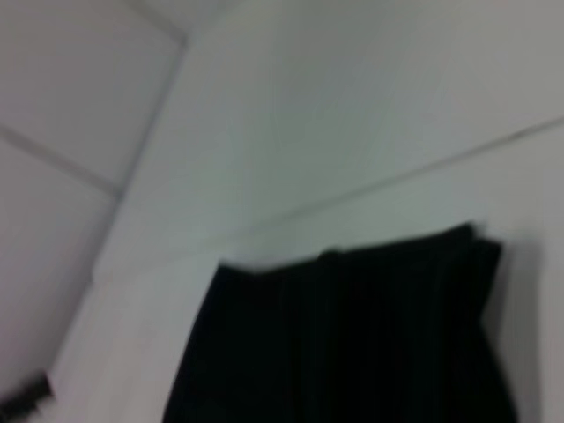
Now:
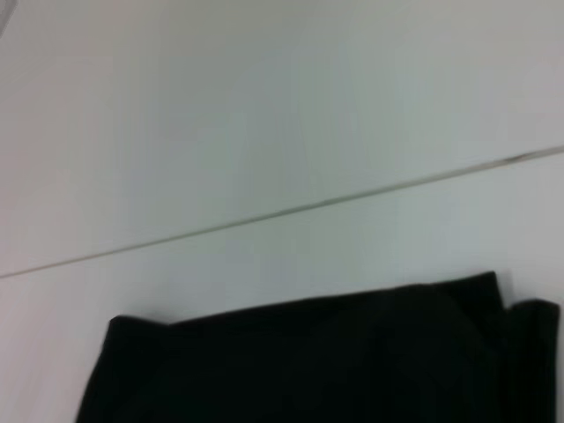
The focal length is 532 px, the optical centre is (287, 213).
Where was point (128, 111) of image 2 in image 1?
[255, 134]
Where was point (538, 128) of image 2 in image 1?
[530, 111]
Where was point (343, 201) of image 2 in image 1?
[391, 184]
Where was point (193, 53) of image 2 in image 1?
[299, 83]
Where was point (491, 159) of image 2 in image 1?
[494, 140]
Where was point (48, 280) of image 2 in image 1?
[203, 261]
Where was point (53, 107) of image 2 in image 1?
[208, 137]
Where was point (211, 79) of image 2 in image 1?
[310, 102]
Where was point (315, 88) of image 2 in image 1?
[380, 99]
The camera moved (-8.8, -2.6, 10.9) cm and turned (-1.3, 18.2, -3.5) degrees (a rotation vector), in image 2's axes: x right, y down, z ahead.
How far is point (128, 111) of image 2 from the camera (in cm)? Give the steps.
Same point in image 1: (255, 134)
Lens distortion: small
Without the rotation = (255, 134) rotated by (1.3, -18.2, 3.5) degrees = (81, 108)
Shift in x = 81 − 128 = -47 px
Pixels from centre = 81 − 287 = -206 px
Depth = (focal length × move right − pixels from centre × move ahead) / shift = (532 × (-8.8) − (-206) × 10.9) / (-47) = (-4681.6 − (-2245.4)) / (-47) = -2436.2 / (-47) = 51.8 cm
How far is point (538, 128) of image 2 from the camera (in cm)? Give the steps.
Same point in image 1: (530, 111)
Lens distortion: small
Without the rotation = (530, 111) rotated by (1.3, -18.2, 3.5) degrees = (352, 117)
Shift in x = 352 − 538 = -186 px
Pixels from centre = 352 − 287 = 65 px
Depth = (focal length × move right − pixels from centre × move ahead) / shift = (532 × (-8.8) − 65 × 10.9) / (-186) = (-4681.6 − 708.5) / (-186) = -5390.1 / (-186) = 29.0 cm
